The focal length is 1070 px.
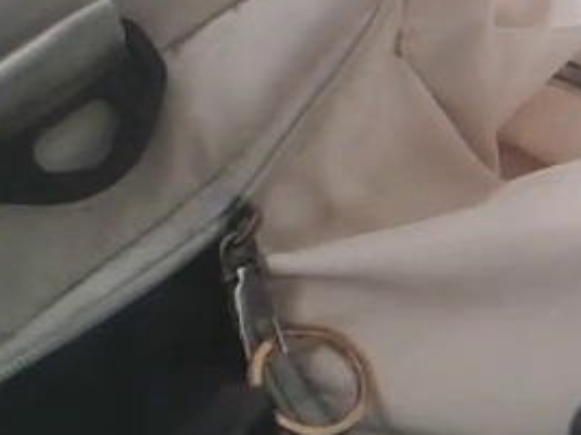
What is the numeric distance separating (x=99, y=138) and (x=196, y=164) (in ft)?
0.077

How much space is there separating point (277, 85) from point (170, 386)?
0.088 m

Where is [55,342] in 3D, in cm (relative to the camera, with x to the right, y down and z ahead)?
(-4.8, 2.6, 23.1)

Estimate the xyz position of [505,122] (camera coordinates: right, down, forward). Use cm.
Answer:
(7.0, -3.1, 34.2)

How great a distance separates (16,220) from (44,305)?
0.73 inches

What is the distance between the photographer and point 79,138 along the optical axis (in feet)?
0.774

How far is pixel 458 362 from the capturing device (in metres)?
0.253

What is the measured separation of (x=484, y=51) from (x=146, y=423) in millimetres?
142

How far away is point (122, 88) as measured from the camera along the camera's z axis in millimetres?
237

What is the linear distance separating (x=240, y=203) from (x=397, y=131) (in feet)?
0.183

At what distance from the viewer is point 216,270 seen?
275 millimetres

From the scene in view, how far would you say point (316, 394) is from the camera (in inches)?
10.53

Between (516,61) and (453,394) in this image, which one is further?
(516,61)

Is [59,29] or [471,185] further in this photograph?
[471,185]

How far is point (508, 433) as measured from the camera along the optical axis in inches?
9.87

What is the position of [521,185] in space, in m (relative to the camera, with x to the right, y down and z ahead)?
(0.056, -0.008, 0.259)

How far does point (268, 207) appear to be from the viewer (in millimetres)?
262

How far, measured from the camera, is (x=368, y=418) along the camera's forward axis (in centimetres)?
26.3

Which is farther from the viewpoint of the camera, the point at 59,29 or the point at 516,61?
the point at 516,61

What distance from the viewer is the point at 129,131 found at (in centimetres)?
23.9

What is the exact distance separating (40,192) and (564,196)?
0.116m
